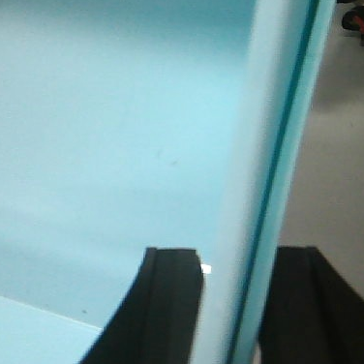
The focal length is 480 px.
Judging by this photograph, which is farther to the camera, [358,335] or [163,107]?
[163,107]

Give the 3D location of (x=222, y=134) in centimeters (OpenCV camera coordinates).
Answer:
(1.7, -2.0, 20.3)

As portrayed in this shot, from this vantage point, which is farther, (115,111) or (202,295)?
(115,111)

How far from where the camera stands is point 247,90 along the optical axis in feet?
0.290

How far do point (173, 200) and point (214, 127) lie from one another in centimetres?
3.8

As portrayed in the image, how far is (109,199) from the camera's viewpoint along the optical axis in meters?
0.220

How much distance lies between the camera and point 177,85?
0.652 feet

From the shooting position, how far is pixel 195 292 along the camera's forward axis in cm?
9.5

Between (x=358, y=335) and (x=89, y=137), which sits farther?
(x=89, y=137)

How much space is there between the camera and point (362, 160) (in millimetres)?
1018

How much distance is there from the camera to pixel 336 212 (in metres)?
1.027

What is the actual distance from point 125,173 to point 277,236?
12.8 cm

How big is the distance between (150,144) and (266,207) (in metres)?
0.116

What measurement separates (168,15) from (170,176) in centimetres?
6.9

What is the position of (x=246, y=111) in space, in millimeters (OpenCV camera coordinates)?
(12, -14, 90)

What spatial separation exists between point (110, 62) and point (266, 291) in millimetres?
142

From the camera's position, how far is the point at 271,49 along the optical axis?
8.5 cm

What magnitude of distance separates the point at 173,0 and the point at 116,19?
27mm

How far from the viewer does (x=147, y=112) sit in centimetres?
20.5

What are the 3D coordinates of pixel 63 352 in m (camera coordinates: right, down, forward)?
(-0.055, 0.080, 0.238)

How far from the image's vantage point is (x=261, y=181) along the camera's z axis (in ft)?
0.314
